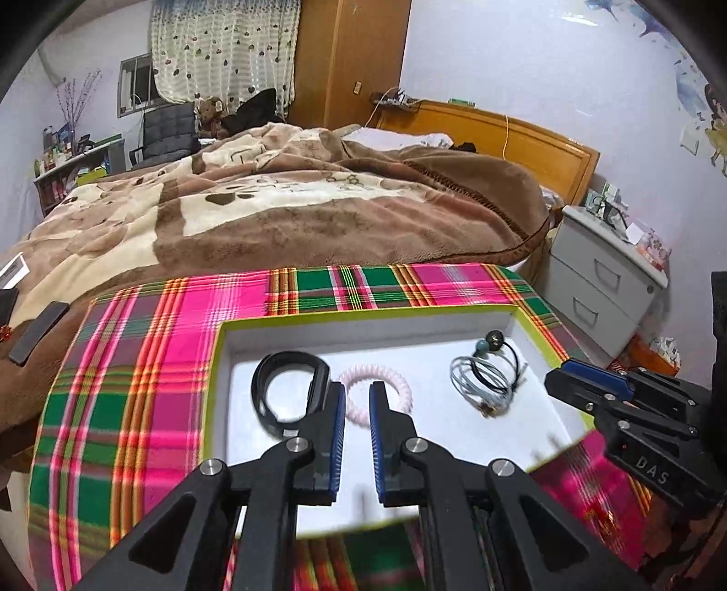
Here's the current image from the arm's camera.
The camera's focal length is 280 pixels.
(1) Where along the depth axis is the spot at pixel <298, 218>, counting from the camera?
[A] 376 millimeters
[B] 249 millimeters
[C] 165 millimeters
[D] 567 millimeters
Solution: [D]
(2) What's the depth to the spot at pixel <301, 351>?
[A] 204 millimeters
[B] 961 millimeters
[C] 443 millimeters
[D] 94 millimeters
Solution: [A]
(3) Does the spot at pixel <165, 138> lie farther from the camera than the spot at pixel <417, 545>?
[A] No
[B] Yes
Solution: [B]
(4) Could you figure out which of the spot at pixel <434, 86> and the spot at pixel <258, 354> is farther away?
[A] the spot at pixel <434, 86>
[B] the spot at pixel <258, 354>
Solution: [A]
